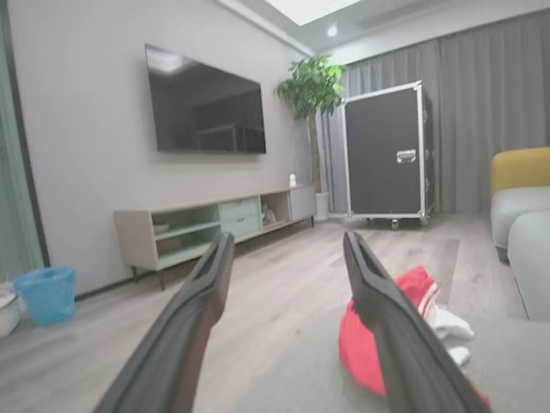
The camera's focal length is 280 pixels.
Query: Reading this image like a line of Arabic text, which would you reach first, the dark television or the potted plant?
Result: The potted plant.
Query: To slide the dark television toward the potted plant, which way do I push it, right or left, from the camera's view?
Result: Right.
